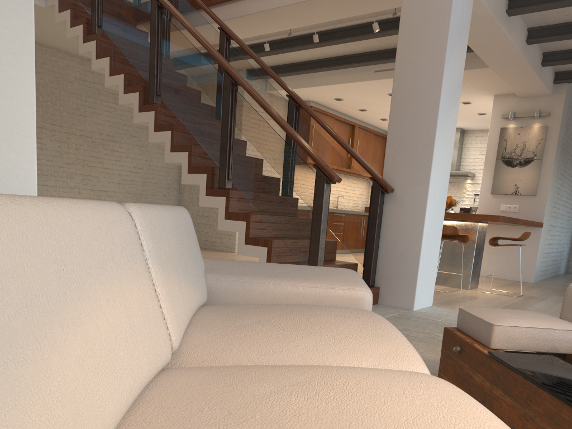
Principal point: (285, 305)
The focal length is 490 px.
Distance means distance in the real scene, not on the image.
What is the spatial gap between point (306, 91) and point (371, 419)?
8413 mm

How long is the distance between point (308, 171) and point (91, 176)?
544 centimetres

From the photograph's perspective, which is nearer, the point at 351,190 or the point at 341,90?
the point at 351,190

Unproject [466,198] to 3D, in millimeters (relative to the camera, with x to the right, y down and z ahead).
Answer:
(3932, -2329, 10629)

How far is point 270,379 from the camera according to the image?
3.25 feet

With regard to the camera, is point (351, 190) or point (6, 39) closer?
point (6, 39)

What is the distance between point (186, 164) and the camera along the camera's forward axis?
4.43 metres

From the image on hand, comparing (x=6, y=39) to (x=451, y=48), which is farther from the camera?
(x=451, y=48)

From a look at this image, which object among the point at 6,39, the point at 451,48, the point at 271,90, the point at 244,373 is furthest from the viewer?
the point at 271,90

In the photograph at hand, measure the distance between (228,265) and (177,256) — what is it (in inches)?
27.3

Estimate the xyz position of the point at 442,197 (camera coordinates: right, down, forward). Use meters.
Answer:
(1.40, -0.97, 4.37)

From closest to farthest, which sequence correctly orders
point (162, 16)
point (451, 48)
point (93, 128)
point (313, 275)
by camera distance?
point (313, 275) → point (451, 48) → point (162, 16) → point (93, 128)

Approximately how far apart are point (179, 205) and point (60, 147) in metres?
2.44

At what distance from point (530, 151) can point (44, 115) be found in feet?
23.8

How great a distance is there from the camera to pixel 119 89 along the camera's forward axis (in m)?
4.92

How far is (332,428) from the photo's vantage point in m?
0.76

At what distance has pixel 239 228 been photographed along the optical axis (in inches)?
162

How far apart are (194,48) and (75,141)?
4.11 m

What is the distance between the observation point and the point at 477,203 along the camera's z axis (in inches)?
413

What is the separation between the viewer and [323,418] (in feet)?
2.60

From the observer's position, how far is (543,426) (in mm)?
1441

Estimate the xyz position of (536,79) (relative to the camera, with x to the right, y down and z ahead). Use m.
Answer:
(3.29, -2.97, 6.39)

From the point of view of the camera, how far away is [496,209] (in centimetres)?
772
